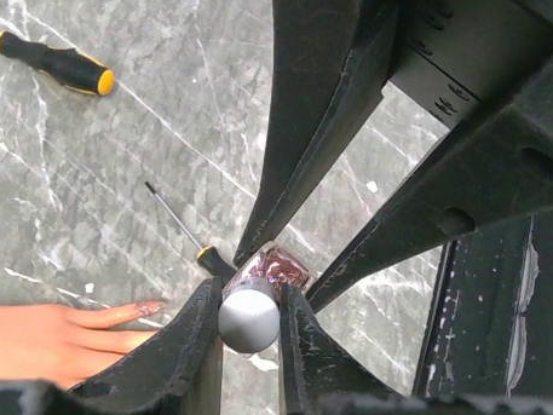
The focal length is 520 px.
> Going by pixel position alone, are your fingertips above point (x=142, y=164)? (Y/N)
N
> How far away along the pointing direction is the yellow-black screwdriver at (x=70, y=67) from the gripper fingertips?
29 centimeters
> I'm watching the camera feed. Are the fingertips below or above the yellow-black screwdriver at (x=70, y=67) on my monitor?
below
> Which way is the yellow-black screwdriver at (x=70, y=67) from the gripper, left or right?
left
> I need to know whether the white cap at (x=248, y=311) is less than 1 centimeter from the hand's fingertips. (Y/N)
N
